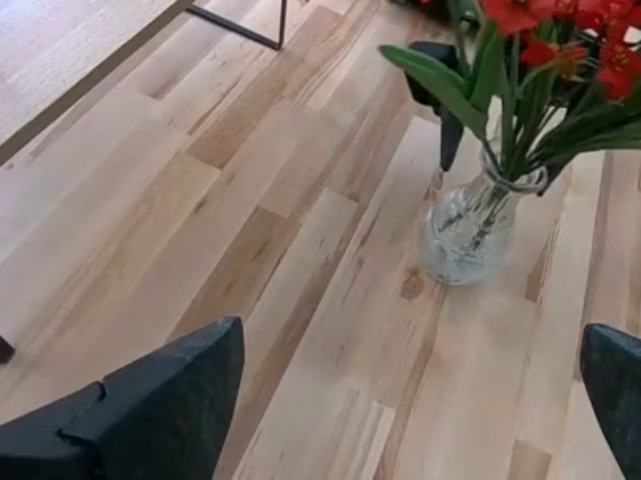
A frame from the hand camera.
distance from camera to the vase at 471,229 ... 16 inches
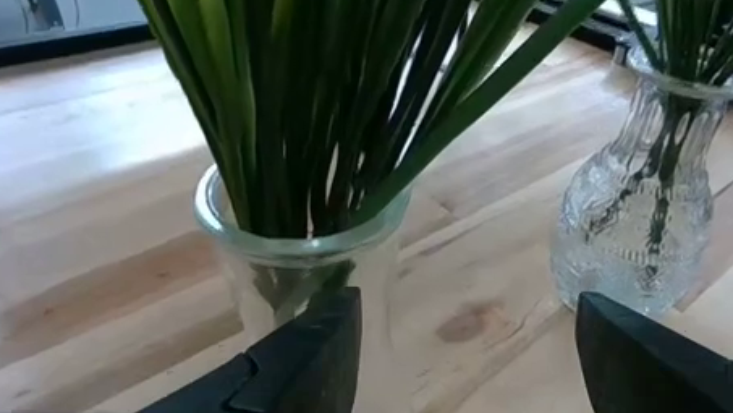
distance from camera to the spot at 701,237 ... 9 inches
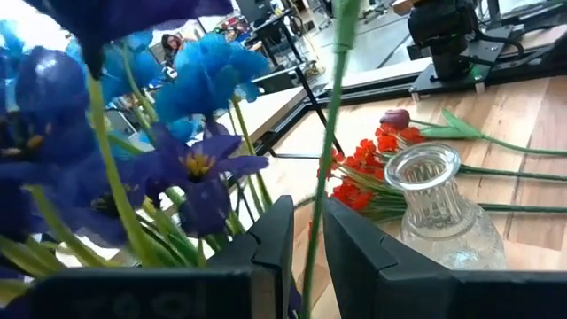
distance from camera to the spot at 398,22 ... 170 inches
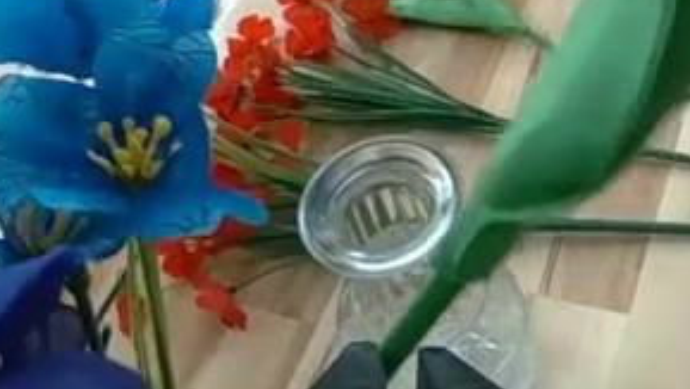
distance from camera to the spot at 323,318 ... 14 inches
